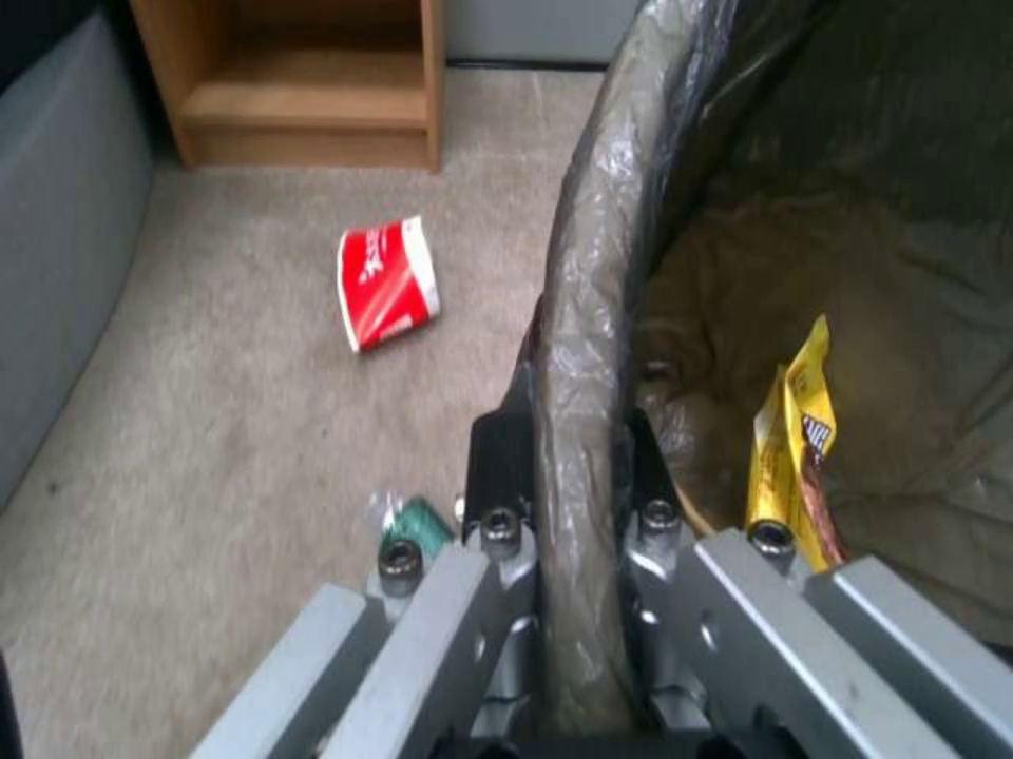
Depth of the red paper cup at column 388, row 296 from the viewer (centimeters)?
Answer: The camera is 59.2 centimeters from the red paper cup at column 388, row 296.
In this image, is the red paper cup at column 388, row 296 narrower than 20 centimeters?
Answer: Yep
